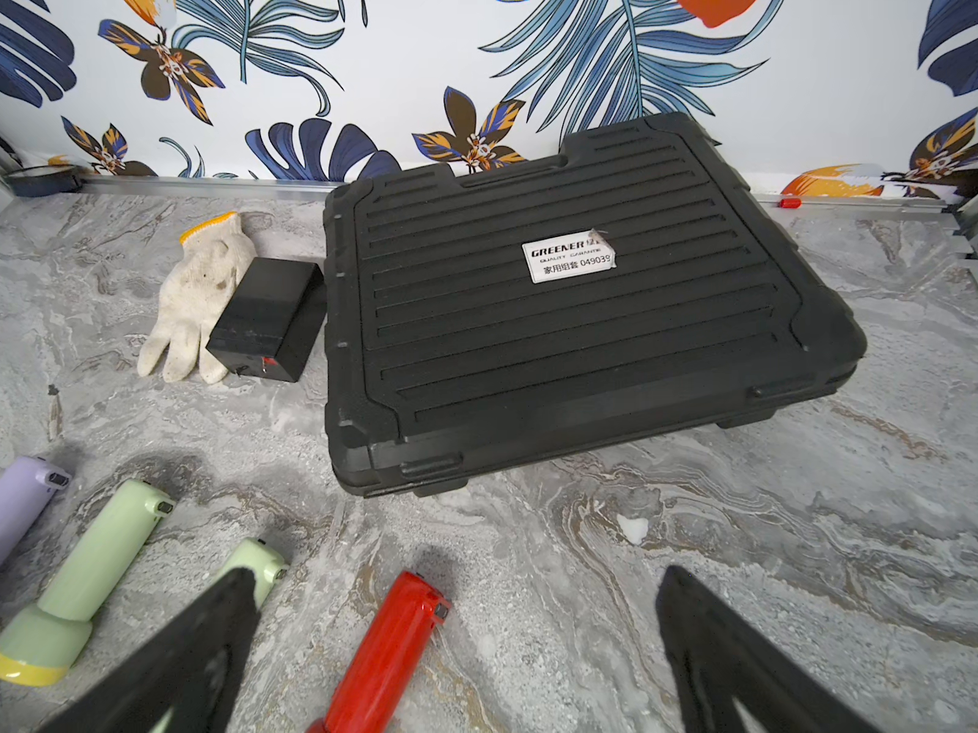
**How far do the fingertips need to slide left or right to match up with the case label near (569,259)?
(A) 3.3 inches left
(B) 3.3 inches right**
B

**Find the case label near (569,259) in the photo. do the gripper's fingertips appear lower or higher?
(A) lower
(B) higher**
A

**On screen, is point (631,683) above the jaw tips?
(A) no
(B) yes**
A

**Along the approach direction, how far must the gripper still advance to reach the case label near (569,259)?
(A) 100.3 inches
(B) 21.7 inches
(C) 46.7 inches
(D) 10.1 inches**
D

